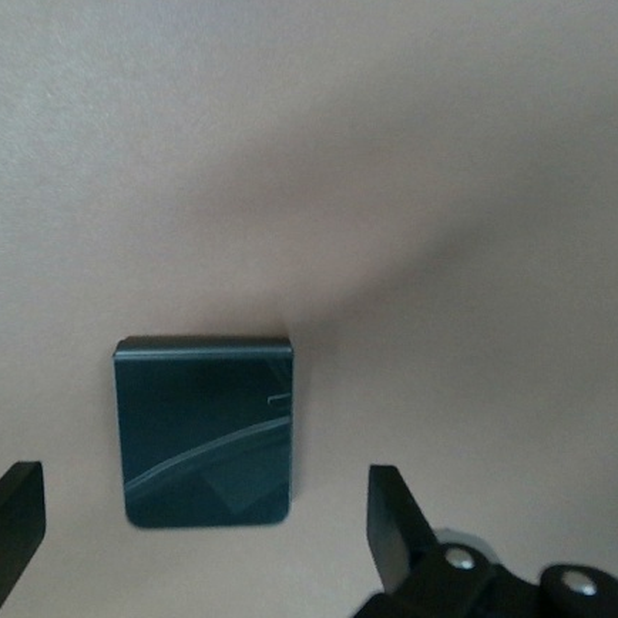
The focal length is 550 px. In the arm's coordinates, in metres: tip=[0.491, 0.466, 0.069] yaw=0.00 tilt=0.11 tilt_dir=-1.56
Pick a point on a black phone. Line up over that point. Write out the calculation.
Black phone: pixel (204, 430)
Where the gripper would land: (218, 398)
Error right in the picture ≈ -0.006 m
Error up in the picture ≈ -0.014 m
Picture right, in the arm's axes = (cos(yaw), sin(yaw)) = (cos(0.00), sin(0.00)) = (1.000, 0.000)
Picture up, in the arm's axes = (-sin(yaw), cos(yaw)) = (0.000, 1.000)
Move = error right × picture right + error up × picture up = -0.006 × (1.000, 0.000) + (-0.014) × (0.000, 1.000) = (-0.006, -0.014) m
New position = tip + move = (0.491, 0.466) + (-0.006, -0.014) = (0.485, 0.452) m
Length of the move = √((-0.006)² + (-0.014)²) = 0.015 m
Lined up already (within 0.02 m)? 0.015 < 0.02, so yes
